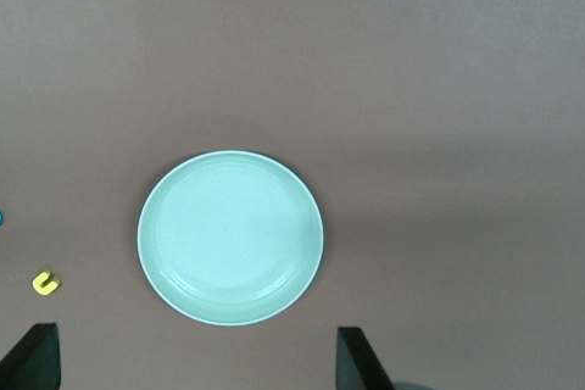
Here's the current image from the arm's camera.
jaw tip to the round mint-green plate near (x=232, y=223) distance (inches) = 14
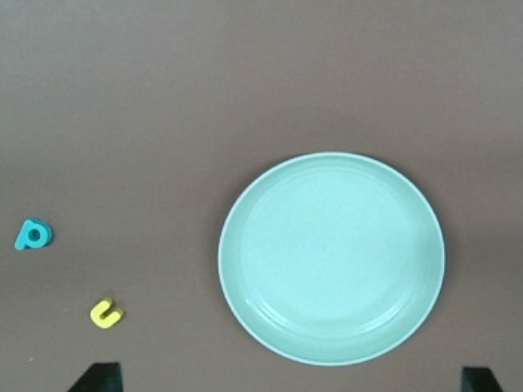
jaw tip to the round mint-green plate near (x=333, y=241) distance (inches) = 14
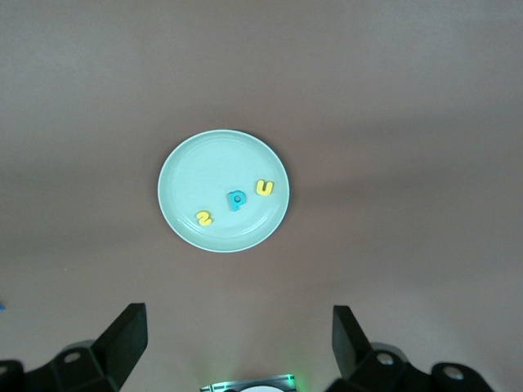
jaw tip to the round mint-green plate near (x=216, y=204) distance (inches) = 14
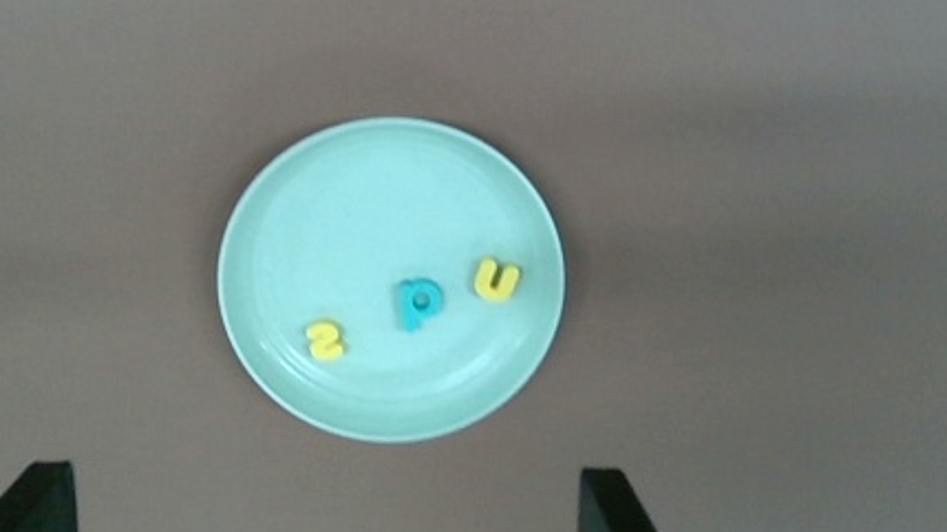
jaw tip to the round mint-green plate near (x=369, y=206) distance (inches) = 13
